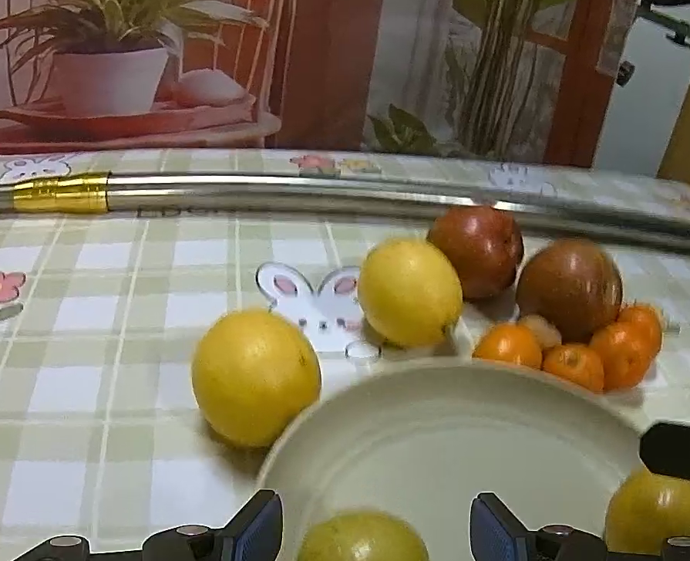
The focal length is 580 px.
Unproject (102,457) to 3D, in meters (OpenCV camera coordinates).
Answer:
(-0.105, 0.072, 0.222)

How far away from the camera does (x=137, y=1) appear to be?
587 millimetres

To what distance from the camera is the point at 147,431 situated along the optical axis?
0.24m

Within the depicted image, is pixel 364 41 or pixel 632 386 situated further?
pixel 364 41

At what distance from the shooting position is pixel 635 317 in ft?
1.03

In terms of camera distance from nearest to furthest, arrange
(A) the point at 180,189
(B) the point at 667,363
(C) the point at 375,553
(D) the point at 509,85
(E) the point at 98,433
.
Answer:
(C) the point at 375,553
(E) the point at 98,433
(B) the point at 667,363
(A) the point at 180,189
(D) the point at 509,85

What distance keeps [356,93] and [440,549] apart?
637 millimetres

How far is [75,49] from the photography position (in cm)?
59.7

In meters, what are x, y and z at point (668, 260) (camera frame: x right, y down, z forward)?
(0.287, -0.026, 0.457)

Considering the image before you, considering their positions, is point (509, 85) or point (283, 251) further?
point (509, 85)

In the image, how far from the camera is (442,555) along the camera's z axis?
0.650ft

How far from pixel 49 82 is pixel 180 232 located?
0.40m

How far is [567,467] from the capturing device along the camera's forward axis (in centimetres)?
23.8

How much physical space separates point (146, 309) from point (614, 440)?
0.832ft

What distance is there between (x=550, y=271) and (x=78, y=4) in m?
0.59

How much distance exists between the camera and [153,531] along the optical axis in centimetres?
19.6

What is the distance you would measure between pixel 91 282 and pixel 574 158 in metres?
0.77

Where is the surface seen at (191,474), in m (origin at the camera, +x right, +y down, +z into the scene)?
(-0.064, 0.078, 0.222)

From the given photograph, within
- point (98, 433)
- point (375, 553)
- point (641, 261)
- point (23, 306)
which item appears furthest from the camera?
point (641, 261)

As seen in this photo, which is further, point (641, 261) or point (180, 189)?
point (641, 261)

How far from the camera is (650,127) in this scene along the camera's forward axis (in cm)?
109.3

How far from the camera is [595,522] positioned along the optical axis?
0.702 ft

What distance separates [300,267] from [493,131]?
54.5 cm
